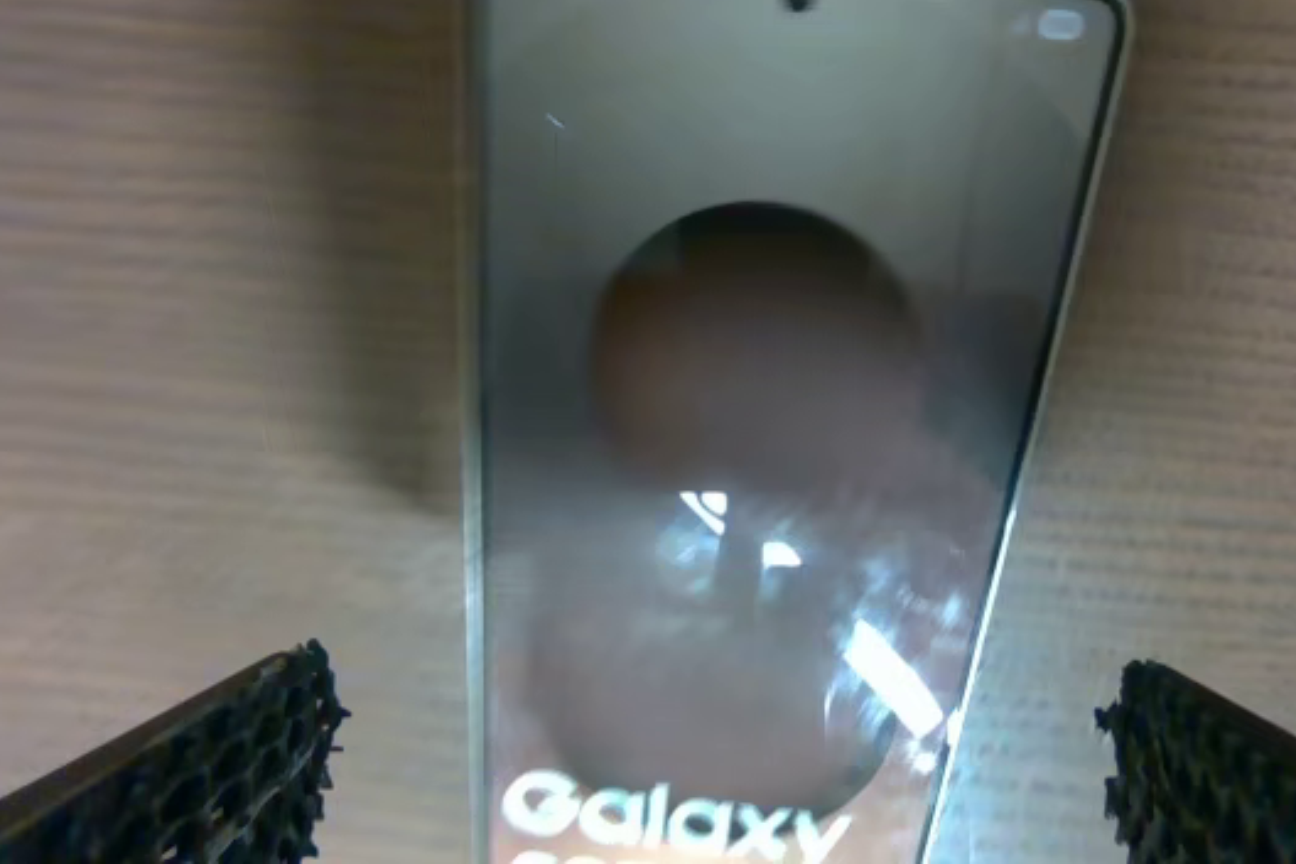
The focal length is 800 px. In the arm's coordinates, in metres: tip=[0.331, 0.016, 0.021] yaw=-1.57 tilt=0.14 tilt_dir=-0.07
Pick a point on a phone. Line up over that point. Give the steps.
Phone: at (759, 398)
Where the gripper would land: (731, 602)
Gap right in the picture ≈ 0.004 m
Gap up in the picture ≈ 0.031 m
Picture right, in the arm's axes = (cos(yaw), sin(yaw)) = (cos(-1.57), sin(-1.57)) = (0.001, -1.000)
Picture up, in the arm's axes = (-sin(yaw), cos(yaw)) = (1.000, 0.001)
Move = gap right × picture right + gap up × picture up = 0.004 × (0.001, -1.000) + 0.031 × (1.000, 0.001) = (0.031, -0.004) m
New position = tip + move = (0.331, 0.016) + (0.031, -0.004) = (0.362, 0.012) m
Distance to move = √(0.031² + (-0.004)²) = 0.031 m
Already lined up (within 0.02 m)? 0.031 ≥ 0.02, so no
